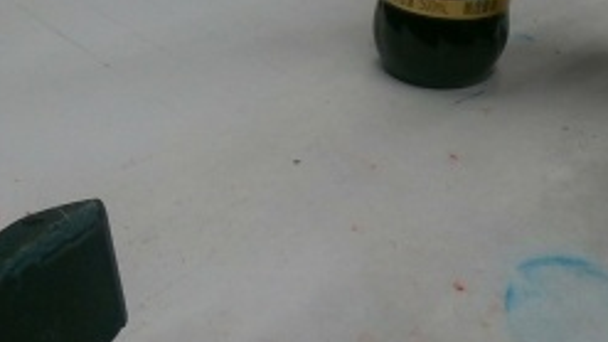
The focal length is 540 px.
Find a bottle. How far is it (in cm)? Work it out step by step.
Position in the image: (441, 15)
Endpoints: (375, 22), (508, 22)
Size in pixels = 508 − 375 = 133 px
True size ≈ 7.6 cm
Depth = focal length × true size / size in pixels = 540 × 7.6 / 133 = 30.9 cm
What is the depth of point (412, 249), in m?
0.228
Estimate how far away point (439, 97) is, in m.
0.314
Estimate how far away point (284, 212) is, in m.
0.235
